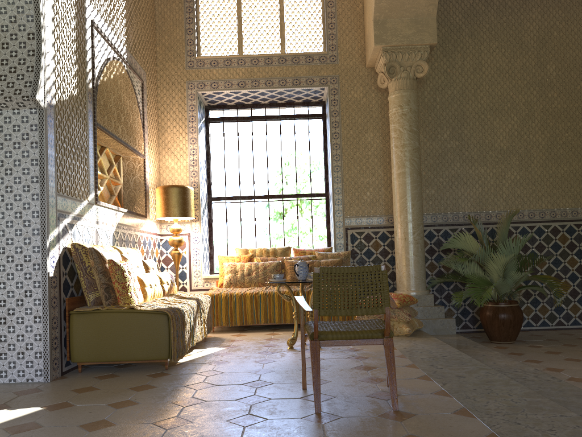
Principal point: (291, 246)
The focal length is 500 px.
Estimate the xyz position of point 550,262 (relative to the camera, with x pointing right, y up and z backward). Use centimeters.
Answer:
(548, -32, -1062)

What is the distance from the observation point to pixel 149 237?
9837mm

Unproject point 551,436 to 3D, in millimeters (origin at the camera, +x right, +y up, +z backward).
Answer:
(1789, -1302, -3462)

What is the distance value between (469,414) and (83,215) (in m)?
5.33

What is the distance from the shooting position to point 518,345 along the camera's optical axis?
8.94 metres

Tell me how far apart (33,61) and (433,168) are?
25.5 ft

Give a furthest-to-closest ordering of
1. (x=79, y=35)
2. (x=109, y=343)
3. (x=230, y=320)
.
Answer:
1. (x=230, y=320)
2. (x=79, y=35)
3. (x=109, y=343)

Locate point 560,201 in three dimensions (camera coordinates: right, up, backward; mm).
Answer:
(5704, 963, -10665)

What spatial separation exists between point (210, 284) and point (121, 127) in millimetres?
3747

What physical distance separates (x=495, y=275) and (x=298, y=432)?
6459 mm

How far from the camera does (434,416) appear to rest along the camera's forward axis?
13.0 ft

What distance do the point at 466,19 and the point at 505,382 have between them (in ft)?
28.5

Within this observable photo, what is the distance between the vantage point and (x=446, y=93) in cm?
1075

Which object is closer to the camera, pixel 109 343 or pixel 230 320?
pixel 109 343

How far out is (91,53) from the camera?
723cm

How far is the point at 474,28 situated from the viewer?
424 inches

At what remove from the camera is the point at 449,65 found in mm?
10759

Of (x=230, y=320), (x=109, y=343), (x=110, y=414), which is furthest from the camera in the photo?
(x=230, y=320)

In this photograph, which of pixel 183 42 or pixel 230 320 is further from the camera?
pixel 183 42

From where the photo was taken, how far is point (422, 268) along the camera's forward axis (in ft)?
32.0

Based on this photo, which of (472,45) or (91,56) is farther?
(472,45)

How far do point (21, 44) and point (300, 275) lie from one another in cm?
454

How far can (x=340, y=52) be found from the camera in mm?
10785
